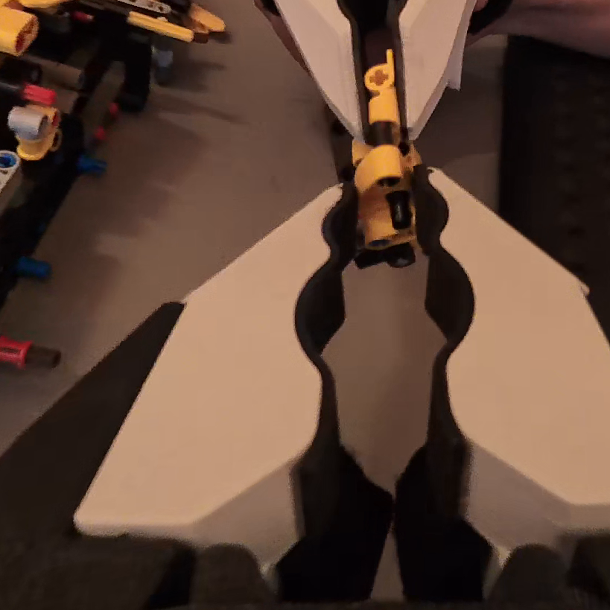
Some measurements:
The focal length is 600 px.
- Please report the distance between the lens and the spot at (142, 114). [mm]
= 254
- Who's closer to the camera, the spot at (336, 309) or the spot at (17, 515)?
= spot at (17, 515)
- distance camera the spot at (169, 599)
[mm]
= 65
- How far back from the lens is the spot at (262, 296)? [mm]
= 98
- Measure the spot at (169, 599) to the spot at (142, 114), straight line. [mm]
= 224
